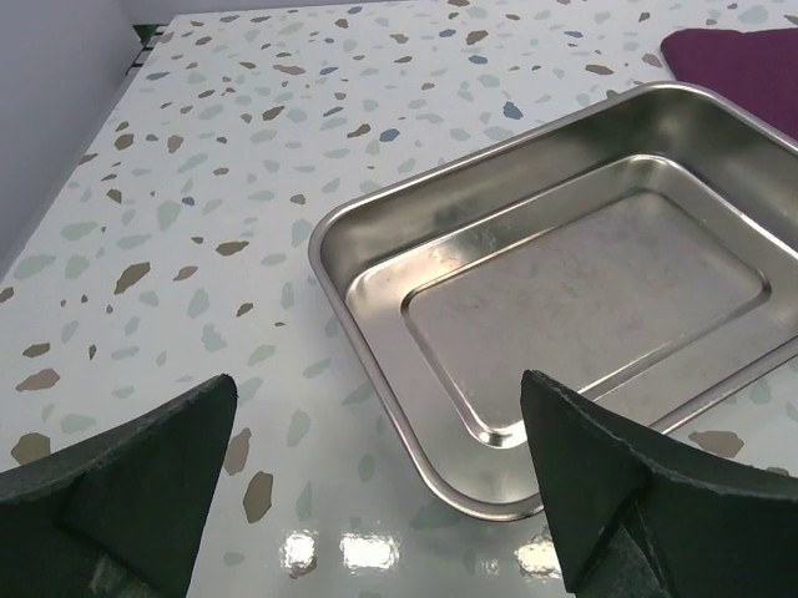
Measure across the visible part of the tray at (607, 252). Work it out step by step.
Real span ≈ 15.9 cm
Edge pixels: (518, 137), (669, 430)
Apparent span = sqrt((669 - 518)^2 + (430 - 137)^2) = 330 px
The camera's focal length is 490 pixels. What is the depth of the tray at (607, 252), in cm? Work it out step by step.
Depth = focal length * real span / apparent span = 490 * 15.9 / 330 = 23.6 cm
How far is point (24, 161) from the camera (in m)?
0.350
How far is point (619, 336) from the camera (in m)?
0.231
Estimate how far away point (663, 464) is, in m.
0.081
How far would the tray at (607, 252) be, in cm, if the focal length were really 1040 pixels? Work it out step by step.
Depth = focal length * real span / apparent span = 1040 * 15.9 / 330 = 50.1 cm
